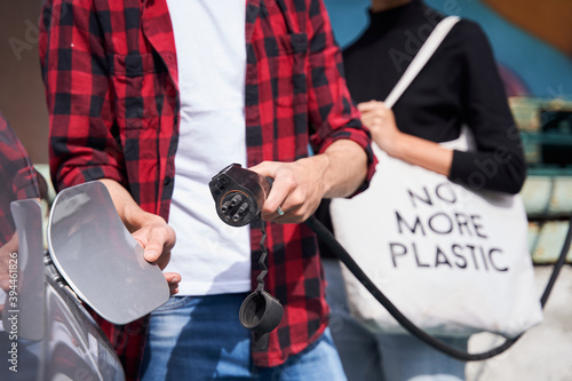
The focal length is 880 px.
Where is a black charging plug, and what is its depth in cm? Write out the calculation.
Pixel: (238, 195)
Endpoints: (236, 164), (241, 225)
Apparent size = √((241 - 236)² + (225 - 164)²) = 61 px
Physical size ≈ 8.9 cm
Distance = focal length × physical size / apparent size = 880 × 8.9 / 61 = 128.4 cm
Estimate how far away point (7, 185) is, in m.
1.098
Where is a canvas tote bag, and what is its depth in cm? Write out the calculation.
Pixel: (436, 244)
Endpoints: (386, 100), (482, 331)
Apparent size = √((482 - 386)² + (331 - 100)²) = 250 px
Physical size ≈ 55.0 cm
Distance = focal length × physical size / apparent size = 880 × 55.0 / 250 = 193.6 cm
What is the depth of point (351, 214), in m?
1.929
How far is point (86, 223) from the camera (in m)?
1.209
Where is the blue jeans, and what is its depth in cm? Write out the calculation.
Pixel: (223, 344)
Endpoints: (150, 333), (342, 370)
Apparent size = √((342 - 150)² + (370 - 333)²) = 196 px
Physical size ≈ 34.1 cm
Distance = focal length × physical size / apparent size = 880 × 34.1 / 196 = 153.1 cm
